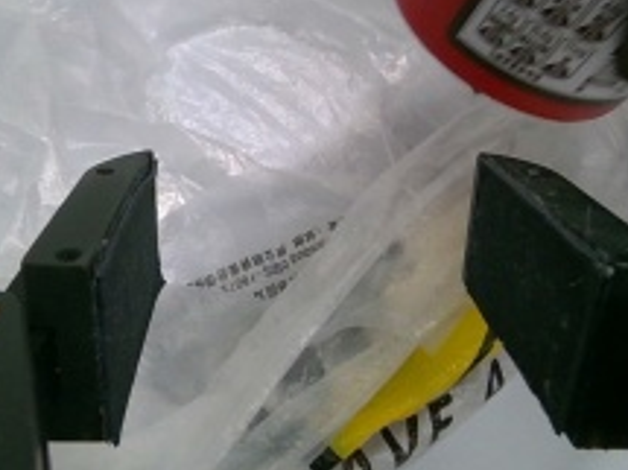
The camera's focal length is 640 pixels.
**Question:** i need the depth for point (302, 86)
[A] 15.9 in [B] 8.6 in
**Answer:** [B] 8.6 in

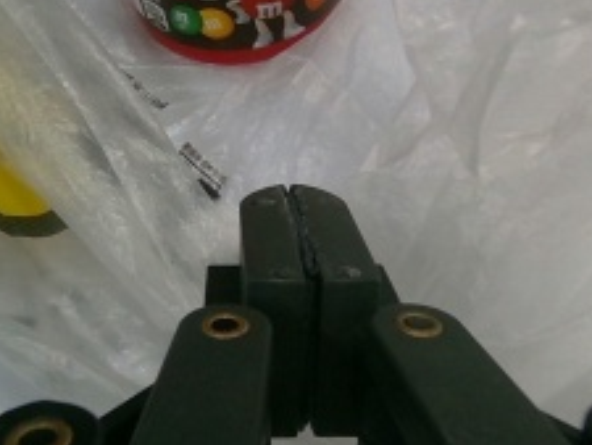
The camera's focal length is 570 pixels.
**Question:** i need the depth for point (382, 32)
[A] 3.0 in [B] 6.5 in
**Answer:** [B] 6.5 in

